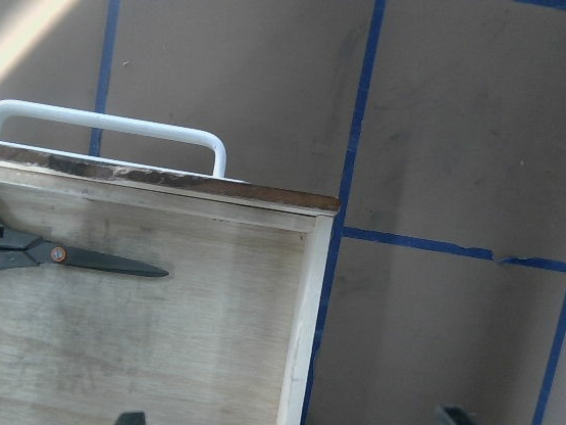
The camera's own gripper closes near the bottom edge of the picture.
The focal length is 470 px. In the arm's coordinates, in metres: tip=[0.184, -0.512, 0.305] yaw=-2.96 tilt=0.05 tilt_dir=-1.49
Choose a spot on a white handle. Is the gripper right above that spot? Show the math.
White handle: at (1, 109)
Going straight down, the gripper lands at: (269, 309)
Error right in the image ~ -0.176 m
Error up in the image ~ 0.144 m
Image right, in the arm's axes = (cos(yaw), sin(yaw)) = (cos(-2.96), sin(-2.96)) = (-0.984, -0.181)
Image up, in the arm's axes = (-sin(yaw), cos(yaw)) = (0.181, -0.984)
Move = error right * image right + error up * image up = -0.176 * (-0.984, -0.181) + 0.144 * (0.181, -0.984) = (0.199, -0.110) m
Target = tip + move = (0.184, -0.512) + (0.199, -0.110) = (0.383, -0.622) m
Length of the move = sqrt(0.199**2 + (-0.110)**2) = 0.227 m
Lined up (within 0.02 m)? 0.227 >= 0.02, so no
